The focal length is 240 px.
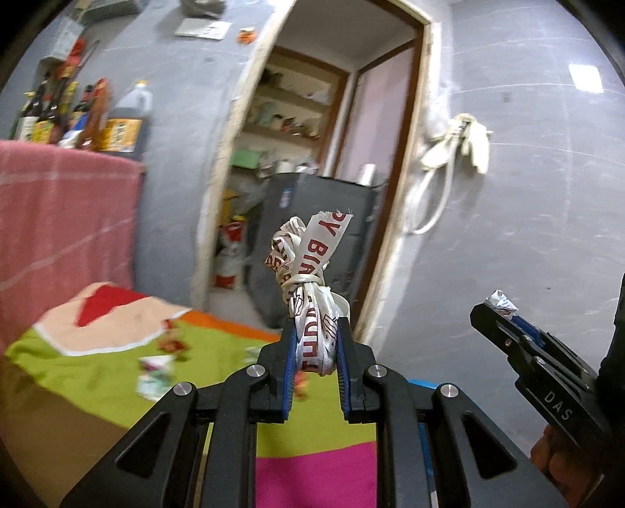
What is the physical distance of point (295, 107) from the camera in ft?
5.955

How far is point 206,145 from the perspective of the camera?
589 mm

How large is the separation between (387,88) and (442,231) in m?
1.188

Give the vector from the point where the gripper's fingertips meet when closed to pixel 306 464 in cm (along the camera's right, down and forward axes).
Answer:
(-0.8, 17.1, 5.1)

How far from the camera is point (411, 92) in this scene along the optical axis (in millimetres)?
860

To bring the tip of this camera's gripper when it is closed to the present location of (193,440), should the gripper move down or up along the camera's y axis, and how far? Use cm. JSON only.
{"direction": "down", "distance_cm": 1.7}

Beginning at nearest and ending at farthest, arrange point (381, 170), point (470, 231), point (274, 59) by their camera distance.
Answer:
point (470, 231)
point (381, 170)
point (274, 59)

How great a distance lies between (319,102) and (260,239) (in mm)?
1365

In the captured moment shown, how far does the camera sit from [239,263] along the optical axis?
165.1cm

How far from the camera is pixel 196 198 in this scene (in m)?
0.629

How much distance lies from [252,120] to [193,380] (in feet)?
6.526

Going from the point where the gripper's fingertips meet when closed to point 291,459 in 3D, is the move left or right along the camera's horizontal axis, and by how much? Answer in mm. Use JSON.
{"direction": "left", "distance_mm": 23}

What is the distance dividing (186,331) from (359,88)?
7.214ft

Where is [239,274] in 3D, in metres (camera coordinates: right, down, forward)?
(-0.540, 0.079, 1.672)

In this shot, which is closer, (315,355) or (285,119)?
(315,355)

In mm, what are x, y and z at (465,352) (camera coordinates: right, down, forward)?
(539, 316, 688)

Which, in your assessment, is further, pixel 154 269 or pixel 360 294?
pixel 360 294

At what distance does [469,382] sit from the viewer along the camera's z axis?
2.081 ft

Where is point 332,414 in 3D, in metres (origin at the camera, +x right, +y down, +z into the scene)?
(0.024, 0.194, 0.264)

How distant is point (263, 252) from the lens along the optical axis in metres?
1.413

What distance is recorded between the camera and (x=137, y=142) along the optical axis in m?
0.454

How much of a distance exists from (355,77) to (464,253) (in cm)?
194.3

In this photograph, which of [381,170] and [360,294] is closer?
[360,294]

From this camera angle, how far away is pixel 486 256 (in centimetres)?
67.4

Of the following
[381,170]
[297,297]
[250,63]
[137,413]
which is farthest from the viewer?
[381,170]

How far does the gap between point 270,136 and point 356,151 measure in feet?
2.491

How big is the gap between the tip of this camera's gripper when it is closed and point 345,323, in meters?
0.025
